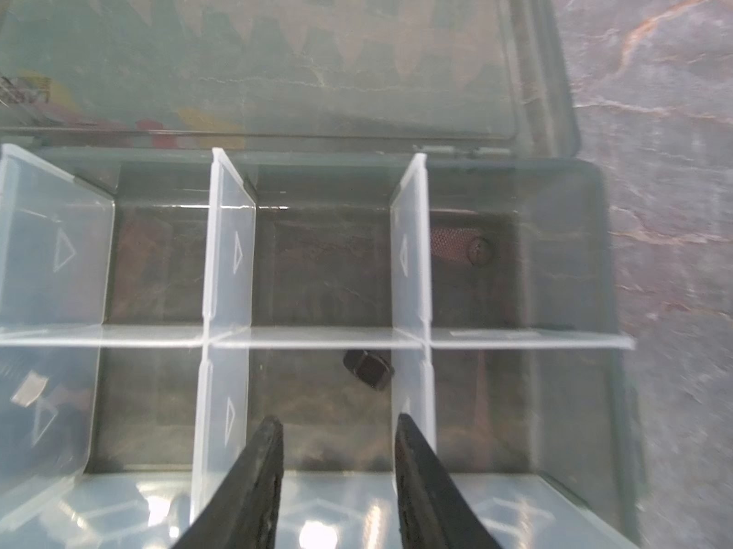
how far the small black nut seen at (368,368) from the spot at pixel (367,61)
0.159 m.
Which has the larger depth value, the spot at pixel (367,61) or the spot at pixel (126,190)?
The spot at pixel (367,61).
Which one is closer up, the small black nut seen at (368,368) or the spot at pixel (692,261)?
The small black nut seen at (368,368).
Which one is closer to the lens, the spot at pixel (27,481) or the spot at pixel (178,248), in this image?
The spot at pixel (27,481).
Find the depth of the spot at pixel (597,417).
0.130 m.
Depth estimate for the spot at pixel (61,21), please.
0.153 m.
